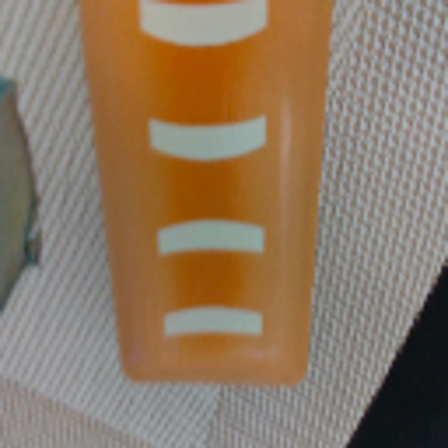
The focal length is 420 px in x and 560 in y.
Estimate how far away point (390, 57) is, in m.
0.09
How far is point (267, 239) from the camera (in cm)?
8.1
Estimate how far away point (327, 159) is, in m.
0.10
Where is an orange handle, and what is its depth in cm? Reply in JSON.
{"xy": [208, 117], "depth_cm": 7.3}
